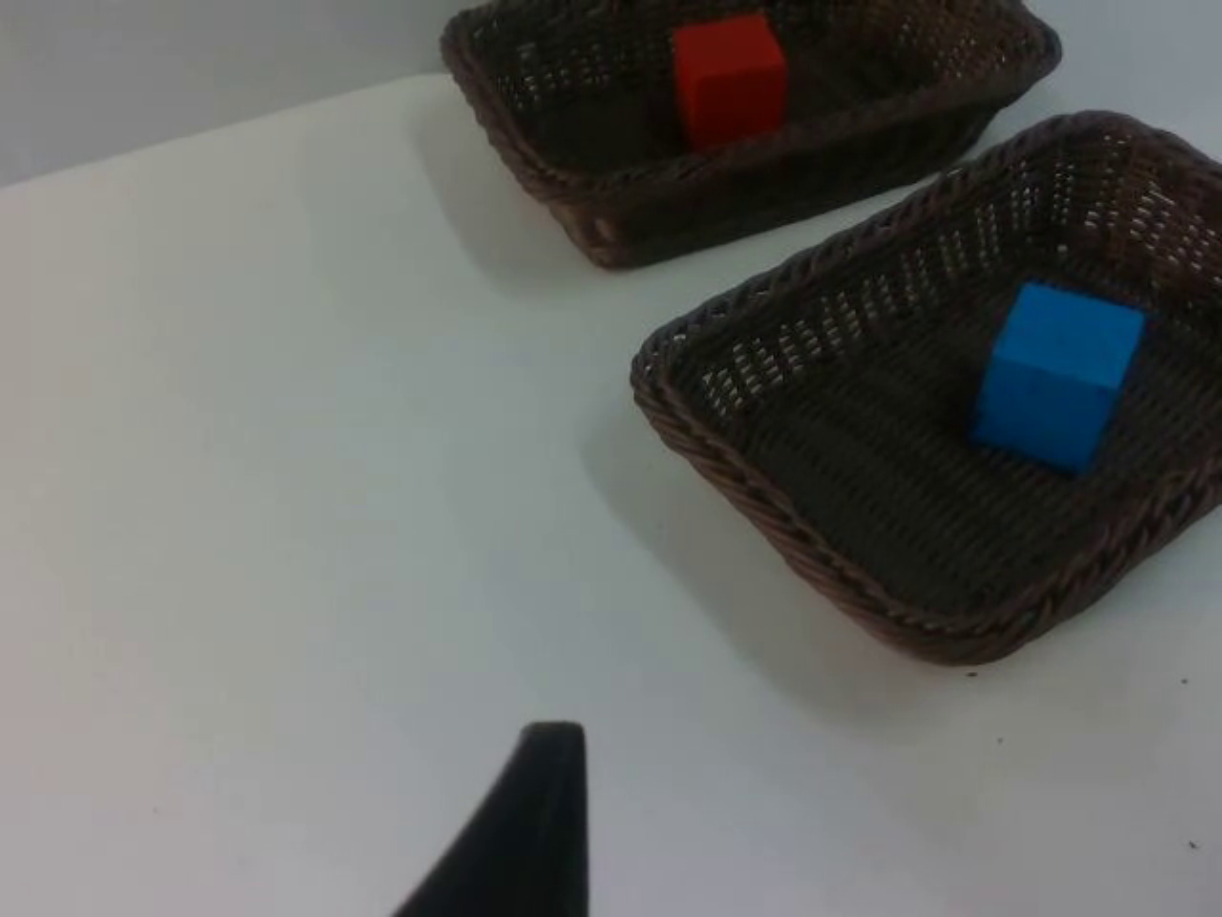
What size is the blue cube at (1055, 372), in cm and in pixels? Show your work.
Physical size: about 6.9 cm
Edge pixels: (1026, 456), (1083, 295)
Apparent size = sqrt((1083 - 1026)^2 + (456 - 295)^2) = 171 px
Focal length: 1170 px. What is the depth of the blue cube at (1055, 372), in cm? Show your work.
Distance = focal length * physical size / apparent size = 1170 * 6.9 / 171 = 47.2 cm
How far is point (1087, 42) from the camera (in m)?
0.729
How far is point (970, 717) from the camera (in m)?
0.435
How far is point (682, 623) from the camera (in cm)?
46.8
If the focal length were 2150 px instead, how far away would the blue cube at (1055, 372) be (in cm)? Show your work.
Distance = focal length * physical size / apparent size = 2150 * 6.9 / 171 = 86.8 cm
